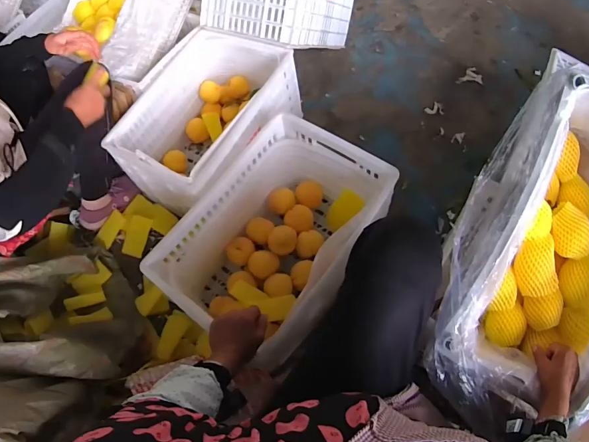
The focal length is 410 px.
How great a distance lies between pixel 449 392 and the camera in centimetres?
55.5

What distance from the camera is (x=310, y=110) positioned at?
1146 millimetres

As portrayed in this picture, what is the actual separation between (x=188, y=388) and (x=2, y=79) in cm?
155.1

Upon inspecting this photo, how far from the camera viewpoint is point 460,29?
116.9cm

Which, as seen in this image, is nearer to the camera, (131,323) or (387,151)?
(131,323)

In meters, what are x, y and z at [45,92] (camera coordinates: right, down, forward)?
(-0.711, -0.361, 0.975)

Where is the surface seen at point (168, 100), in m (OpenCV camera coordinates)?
(-0.330, -0.318, 1.009)

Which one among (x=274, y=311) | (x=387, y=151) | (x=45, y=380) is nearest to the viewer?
(x=45, y=380)

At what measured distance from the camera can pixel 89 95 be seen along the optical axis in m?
0.649

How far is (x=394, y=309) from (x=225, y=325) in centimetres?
29.4

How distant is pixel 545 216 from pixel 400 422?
1.440 ft

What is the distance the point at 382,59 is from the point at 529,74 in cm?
49.2

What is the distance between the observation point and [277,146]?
904 millimetres

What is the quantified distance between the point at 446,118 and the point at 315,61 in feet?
1.512

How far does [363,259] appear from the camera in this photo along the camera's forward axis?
527 millimetres

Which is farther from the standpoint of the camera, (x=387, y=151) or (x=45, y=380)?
(x=387, y=151)

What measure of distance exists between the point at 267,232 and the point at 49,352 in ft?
1.798

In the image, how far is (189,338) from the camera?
2.971 feet

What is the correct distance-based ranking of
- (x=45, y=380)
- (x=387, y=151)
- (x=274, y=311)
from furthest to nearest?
(x=387, y=151) > (x=274, y=311) > (x=45, y=380)

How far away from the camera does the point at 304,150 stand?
906 millimetres

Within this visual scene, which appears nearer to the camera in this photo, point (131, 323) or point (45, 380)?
point (45, 380)

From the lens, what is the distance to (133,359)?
879 millimetres

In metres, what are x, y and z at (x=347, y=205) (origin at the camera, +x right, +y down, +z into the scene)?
(0.122, -0.032, 0.930)
